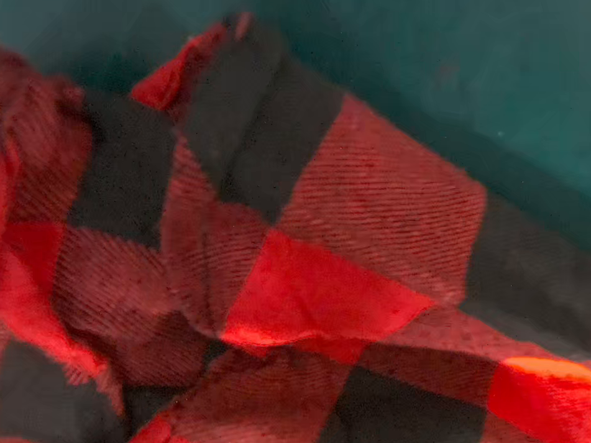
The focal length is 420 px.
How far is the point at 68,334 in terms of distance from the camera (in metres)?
0.095

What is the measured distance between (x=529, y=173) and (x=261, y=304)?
0.075 meters

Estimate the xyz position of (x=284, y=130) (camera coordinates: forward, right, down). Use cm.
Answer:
(8.1, -0.1, -1.5)

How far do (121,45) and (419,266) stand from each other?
0.072m

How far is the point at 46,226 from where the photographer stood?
87 millimetres

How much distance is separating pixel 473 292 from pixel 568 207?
47mm

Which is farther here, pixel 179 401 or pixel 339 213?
pixel 179 401

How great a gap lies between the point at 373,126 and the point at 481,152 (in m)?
0.035

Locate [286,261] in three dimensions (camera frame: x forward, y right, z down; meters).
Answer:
(0.084, -0.001, 0.008)

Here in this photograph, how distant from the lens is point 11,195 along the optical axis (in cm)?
8.2

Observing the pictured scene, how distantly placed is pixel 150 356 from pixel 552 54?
0.376ft

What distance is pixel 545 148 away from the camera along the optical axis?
0.099 meters

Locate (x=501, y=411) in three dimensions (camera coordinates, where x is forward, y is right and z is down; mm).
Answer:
(102, 56, 49)

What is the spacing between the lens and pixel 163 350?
0.340 feet

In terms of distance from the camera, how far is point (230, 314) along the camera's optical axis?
8.8cm

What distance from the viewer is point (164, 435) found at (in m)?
0.100

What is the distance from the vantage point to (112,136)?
88 millimetres

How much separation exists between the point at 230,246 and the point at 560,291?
0.075m

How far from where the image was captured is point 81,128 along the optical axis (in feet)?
0.283
